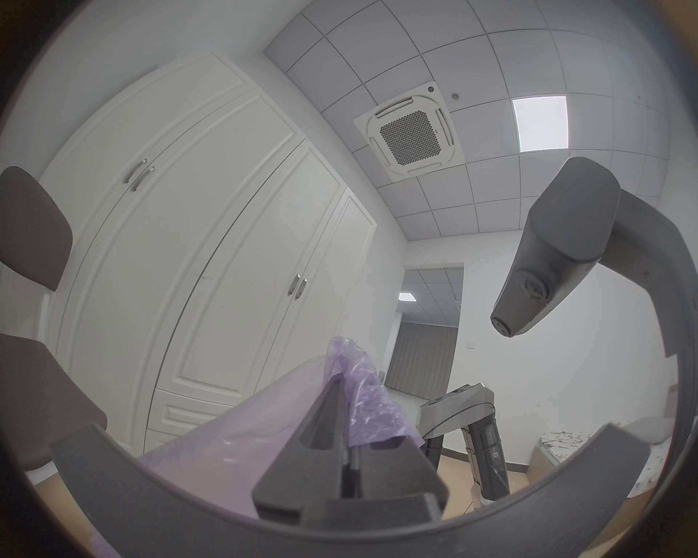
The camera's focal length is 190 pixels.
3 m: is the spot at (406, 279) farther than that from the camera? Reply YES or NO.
YES
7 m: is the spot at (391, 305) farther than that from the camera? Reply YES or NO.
NO
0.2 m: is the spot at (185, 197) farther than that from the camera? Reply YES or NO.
YES
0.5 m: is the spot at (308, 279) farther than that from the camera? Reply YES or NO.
YES
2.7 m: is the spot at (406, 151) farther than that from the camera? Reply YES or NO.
NO
